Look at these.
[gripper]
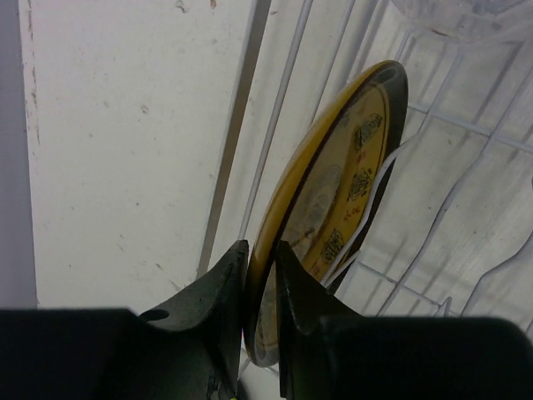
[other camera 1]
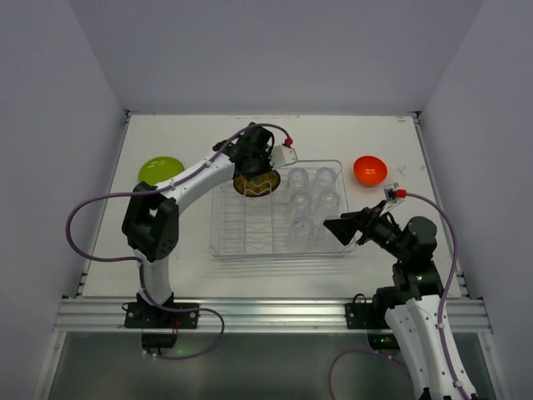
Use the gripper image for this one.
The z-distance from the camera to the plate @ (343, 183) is 191 mm.
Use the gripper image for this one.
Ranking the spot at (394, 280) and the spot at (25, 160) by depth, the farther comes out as the spot at (25, 160).
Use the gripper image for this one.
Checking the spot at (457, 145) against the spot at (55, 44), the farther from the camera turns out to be the spot at (55, 44).
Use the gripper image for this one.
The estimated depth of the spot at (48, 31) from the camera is 319 mm.
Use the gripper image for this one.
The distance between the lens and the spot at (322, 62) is 217 mm.
